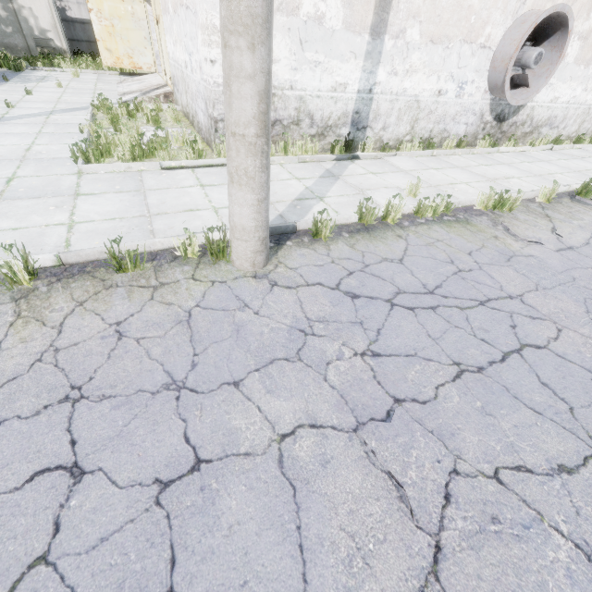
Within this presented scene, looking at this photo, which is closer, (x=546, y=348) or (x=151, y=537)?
(x=151, y=537)

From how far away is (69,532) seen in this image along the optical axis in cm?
169

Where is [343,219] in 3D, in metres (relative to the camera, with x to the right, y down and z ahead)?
(0.78, -1.25, 4.85)

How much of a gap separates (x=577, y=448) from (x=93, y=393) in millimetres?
3835

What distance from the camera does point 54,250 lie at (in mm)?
3670

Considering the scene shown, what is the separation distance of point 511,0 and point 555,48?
227 centimetres

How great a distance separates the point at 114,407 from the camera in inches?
88.6

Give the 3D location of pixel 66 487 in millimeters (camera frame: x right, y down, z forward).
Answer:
(-1433, 1191, 1846)

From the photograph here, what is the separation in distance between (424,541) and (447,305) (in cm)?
245

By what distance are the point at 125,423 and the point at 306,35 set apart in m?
7.74

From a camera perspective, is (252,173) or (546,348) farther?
(546,348)

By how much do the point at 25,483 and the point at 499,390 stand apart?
3645 mm

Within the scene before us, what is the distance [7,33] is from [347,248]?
81.9 feet

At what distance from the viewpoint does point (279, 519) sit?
5.97 feet

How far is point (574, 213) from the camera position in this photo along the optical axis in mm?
6289

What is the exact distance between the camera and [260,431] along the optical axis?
221cm

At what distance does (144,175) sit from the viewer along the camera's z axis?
5734mm

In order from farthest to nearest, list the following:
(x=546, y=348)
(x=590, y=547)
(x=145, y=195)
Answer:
1. (x=145, y=195)
2. (x=546, y=348)
3. (x=590, y=547)

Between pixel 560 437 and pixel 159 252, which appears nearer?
pixel 560 437

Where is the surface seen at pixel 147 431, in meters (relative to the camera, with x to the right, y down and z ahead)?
(-1.07, 0.98, 2.14)

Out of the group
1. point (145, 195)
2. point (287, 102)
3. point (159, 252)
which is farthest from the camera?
point (287, 102)

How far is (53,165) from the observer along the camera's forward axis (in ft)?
18.7

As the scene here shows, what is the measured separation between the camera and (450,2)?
7035 millimetres
